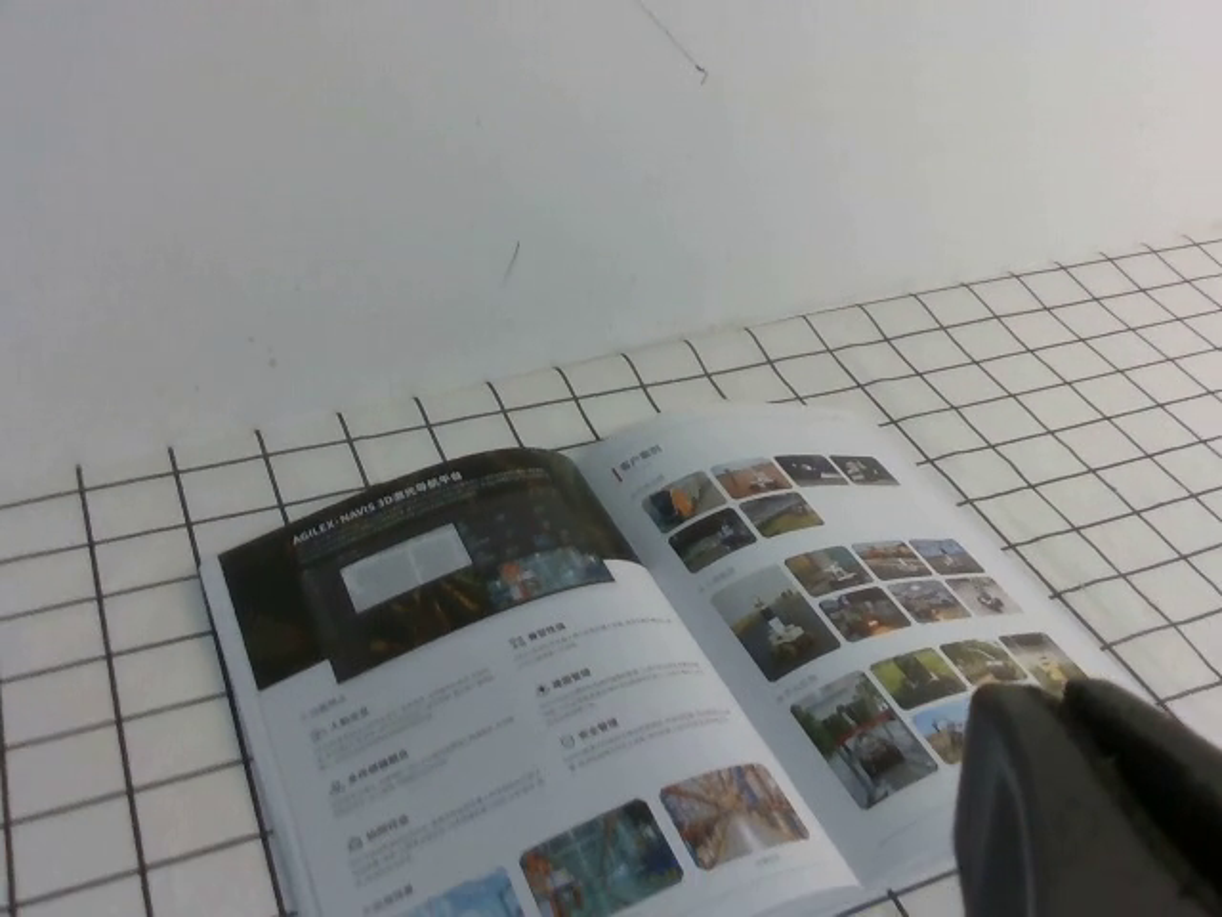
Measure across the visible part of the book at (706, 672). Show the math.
Physical span ~ 42.7 cm
Endpoints: (254, 769), (1047, 599)
Apparent span = sqrt((1047 - 254)**2 + (769 - 599)**2) = 811 px
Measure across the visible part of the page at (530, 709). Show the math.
Physical span ~ 20.9 cm
Endpoints: (264, 791), (702, 657)
Apparent span = sqrt((702 - 264)**2 + (791 - 657)**2) = 458 px
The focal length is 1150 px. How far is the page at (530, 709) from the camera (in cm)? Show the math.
Depth = focal length * physical span / apparent span = 1150 * 20.9 / 458 = 52.5 cm
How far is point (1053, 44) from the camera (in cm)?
77.3
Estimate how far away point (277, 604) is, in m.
0.58
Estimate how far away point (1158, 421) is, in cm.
78.8
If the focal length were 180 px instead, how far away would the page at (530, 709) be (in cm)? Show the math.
Depth = focal length * physical span / apparent span = 180 * 20.9 / 458 = 8.2 cm
